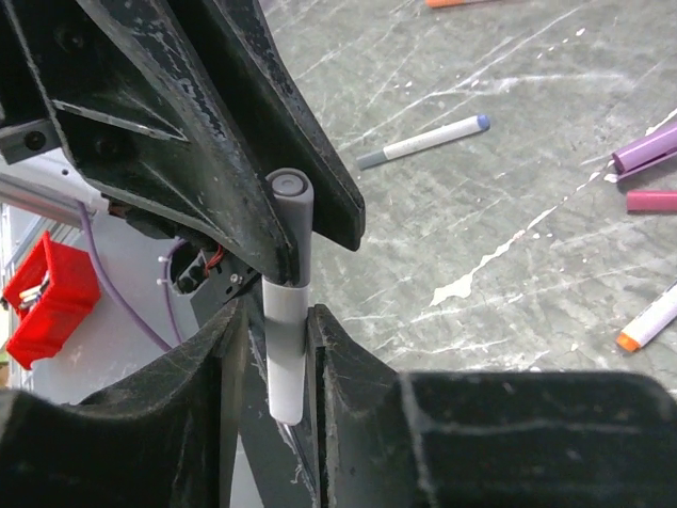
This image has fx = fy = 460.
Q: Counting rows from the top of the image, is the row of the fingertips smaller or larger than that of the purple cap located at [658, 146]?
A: Larger.
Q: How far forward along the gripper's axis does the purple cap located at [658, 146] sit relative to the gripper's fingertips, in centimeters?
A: 15.3 centimeters.
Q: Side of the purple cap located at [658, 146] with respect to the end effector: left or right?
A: Right.
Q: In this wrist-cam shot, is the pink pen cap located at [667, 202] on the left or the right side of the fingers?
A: Right.
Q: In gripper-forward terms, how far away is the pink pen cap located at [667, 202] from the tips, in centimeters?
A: 12.5 centimeters.
